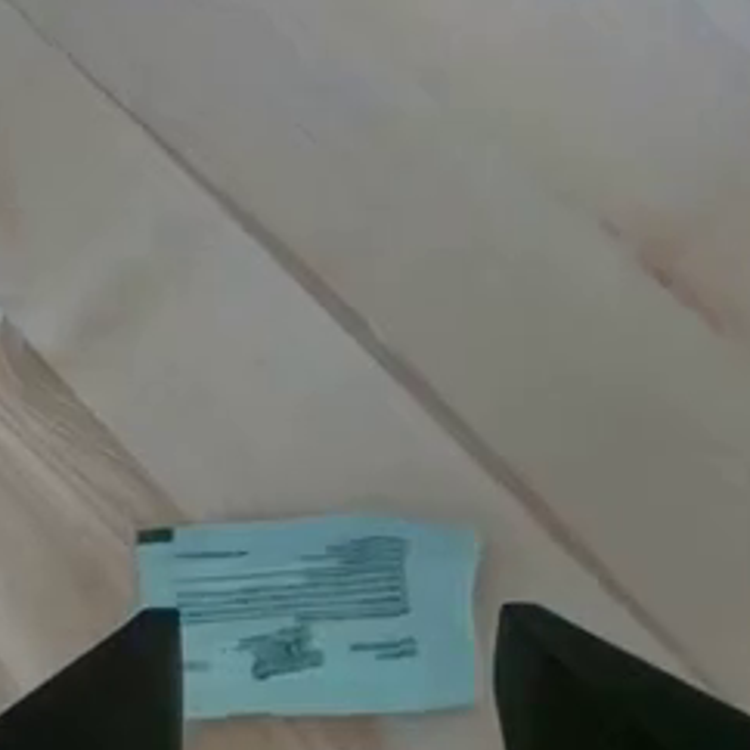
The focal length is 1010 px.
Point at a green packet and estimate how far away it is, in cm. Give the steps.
Position in the image: (308, 618)
Edges: (306, 519), (312, 714)
Apparent span = √((312 - 306)² + (714 - 519)²) = 195 px
Actual span ≈ 3.3 cm
Depth = focal length × actual span / apparent span = 1010 × 3.3 / 195 = 17.1 cm
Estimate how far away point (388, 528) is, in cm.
17.4
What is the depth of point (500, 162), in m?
0.18
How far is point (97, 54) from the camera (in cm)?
19.5
